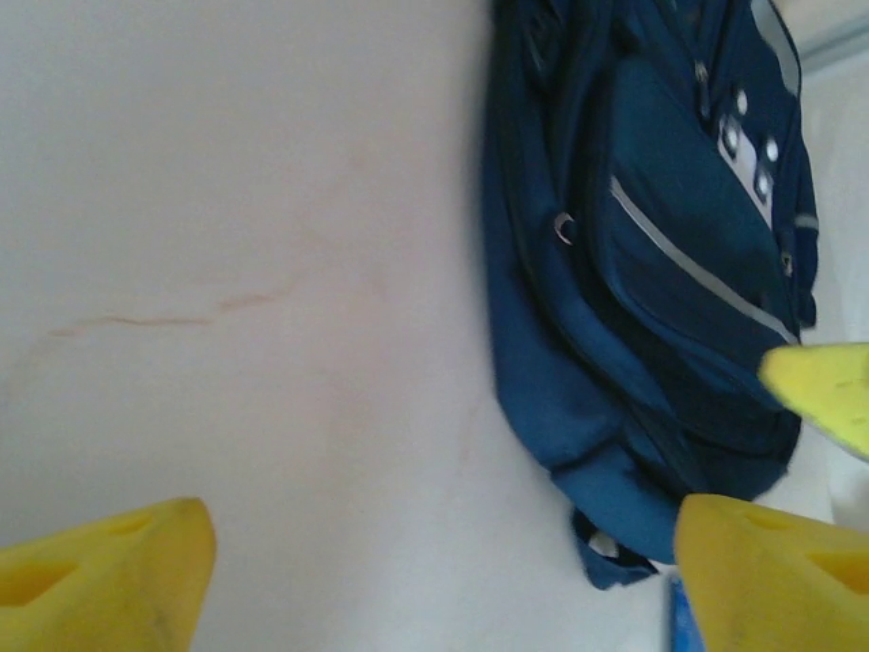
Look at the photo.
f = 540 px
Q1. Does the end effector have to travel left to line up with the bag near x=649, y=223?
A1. No.

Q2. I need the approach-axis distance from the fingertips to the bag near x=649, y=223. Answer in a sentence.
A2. The forward distance from the fingertips along the tool axis to the bag near x=649, y=223 is 0.206 m.

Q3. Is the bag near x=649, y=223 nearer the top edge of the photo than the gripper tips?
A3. Yes.

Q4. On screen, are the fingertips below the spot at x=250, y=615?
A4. No.

